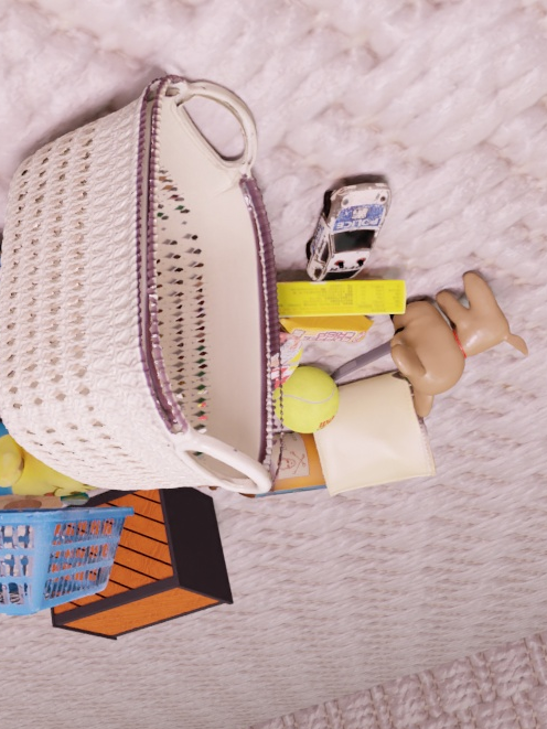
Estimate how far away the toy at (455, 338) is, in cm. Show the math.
Edge pixels: (397, 370), (499, 306)
True size ≈ 10.8 cm
Size in the image = √((499 − 397)² + (370 − 306)²) = 120 px
Focal length ≈ 1010 px
Depth = focal length × true size ÷ size in the image = 1010 × 10.8 ÷ 120 = 90.9 cm
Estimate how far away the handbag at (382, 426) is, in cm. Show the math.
Edge pixels: (317, 450), (422, 423)
True size ≈ 11.3 cm
Size in the image = √((422 − 317)² + (450 − 423)²) = 108 px
Depth = focal length × true size ÷ size in the image = 1010 × 11.3 ÷ 108 = 105.7 cm
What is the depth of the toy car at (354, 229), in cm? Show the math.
Edge pixels: (375, 176), (338, 279)
True size ≈ 8.3 cm
Size in the image = √((375 − 338)² + (279 − 176)²) = 109 px
Depth = focal length × true size ÷ size in the image = 1010 × 8.3 ÷ 109 = 76.9 cm
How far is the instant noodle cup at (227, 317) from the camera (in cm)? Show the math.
Edge pixels: (212, 232), (212, 427)
True size ≈ 14.7 cm
Size in the image = 427 − 232 = 195 px
Depth = focal length × true size ÷ size in the image = 1010 × 14.7 ÷ 195 = 76.1 cm
